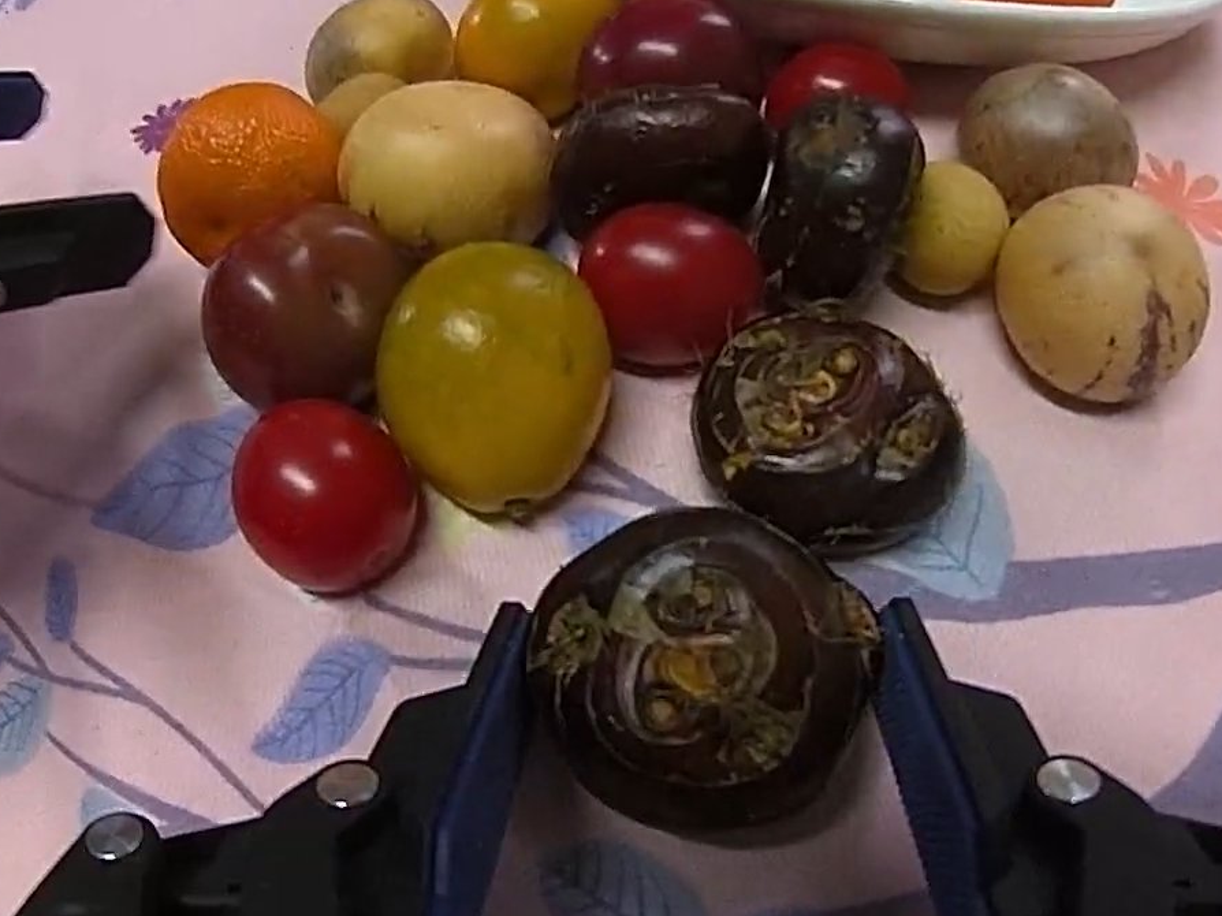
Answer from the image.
Input: Does the dark wrinkled fruit at column 704, row 667 stretch wider than 20 millimeters?
Options: Yes | No
Output: Yes
Input: Give the 3D distance separating the large orange at column 248, row 156 and the dark wrinkled fruit at column 704, row 667.
Options: 132 millimeters | 248 millimeters
Output: 132 millimeters
Input: Please identify which of the tomato at column 324, row 495 and the large orange at column 248, row 156 is nearest the camera.
Options: the large orange | the tomato
Output: the tomato
